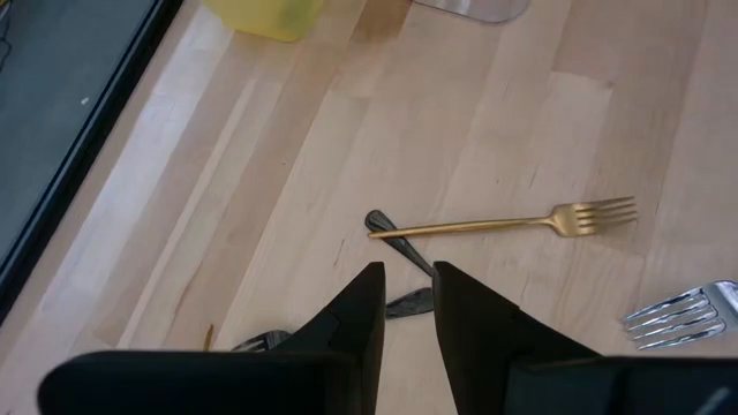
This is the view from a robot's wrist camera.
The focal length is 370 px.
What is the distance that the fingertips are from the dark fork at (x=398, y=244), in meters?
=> About 0.186 metres.
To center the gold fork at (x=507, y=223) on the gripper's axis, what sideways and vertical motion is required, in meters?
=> 0.090 metres right / 0.047 metres down.
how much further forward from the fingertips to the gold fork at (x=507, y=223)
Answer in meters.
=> About 0.160 metres.
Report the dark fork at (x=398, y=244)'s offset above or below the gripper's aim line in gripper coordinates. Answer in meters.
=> 0.070 metres down.
